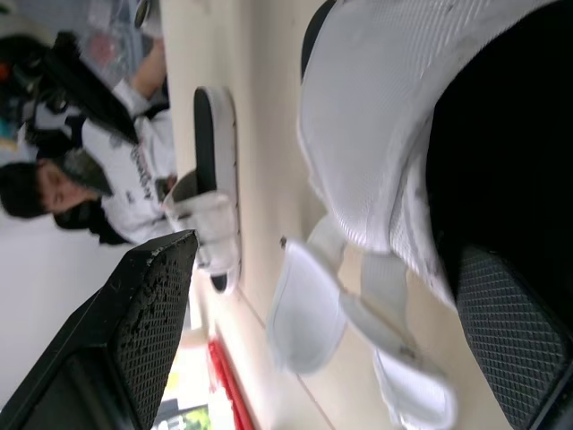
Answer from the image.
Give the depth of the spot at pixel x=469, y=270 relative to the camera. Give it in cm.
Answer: I'd say 8.0 cm.
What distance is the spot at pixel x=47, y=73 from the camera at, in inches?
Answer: Estimated at 8.5 in.
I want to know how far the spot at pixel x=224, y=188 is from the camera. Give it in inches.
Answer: I'd say 15.3 in.
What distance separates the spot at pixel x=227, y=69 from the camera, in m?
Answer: I'd say 0.352 m.
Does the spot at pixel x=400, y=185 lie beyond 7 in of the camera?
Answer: No
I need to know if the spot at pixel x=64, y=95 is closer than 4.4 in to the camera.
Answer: No
